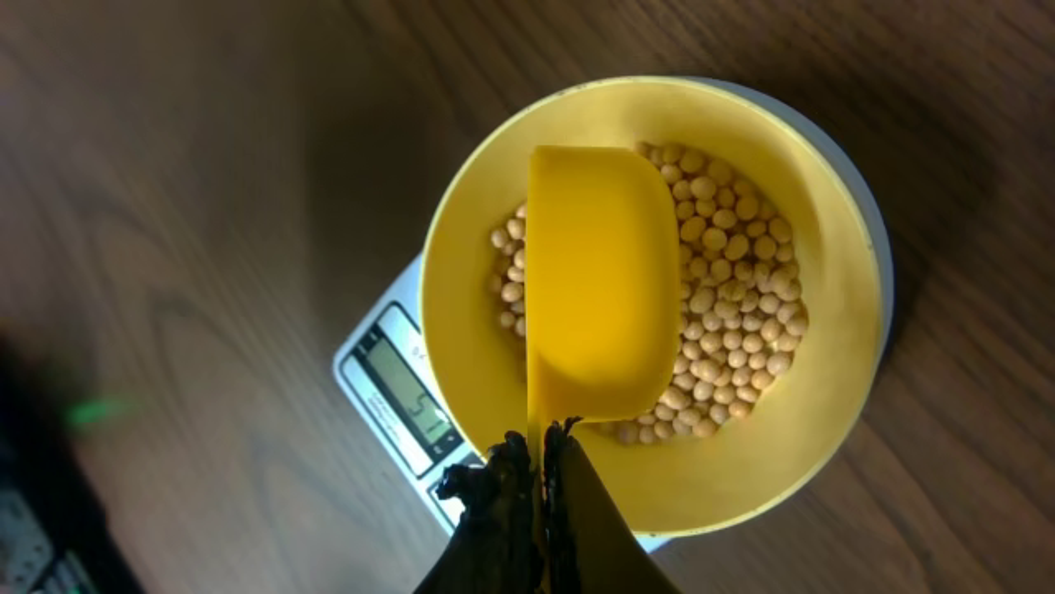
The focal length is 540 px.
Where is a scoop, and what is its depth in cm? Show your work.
Location: (602, 254)
Opposite edges: (602, 149), (602, 419)
Apparent size = 419 − 149 = 270 px
True size ≈ 5.7 cm
Depth = focal length × true size / apparent size = 540 × 5.7 / 270 = 11.4 cm
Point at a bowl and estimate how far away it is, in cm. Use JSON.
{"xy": [689, 485], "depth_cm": 15.0}
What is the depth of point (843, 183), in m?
0.114
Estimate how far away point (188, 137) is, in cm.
30.5
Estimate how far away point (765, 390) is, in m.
0.162
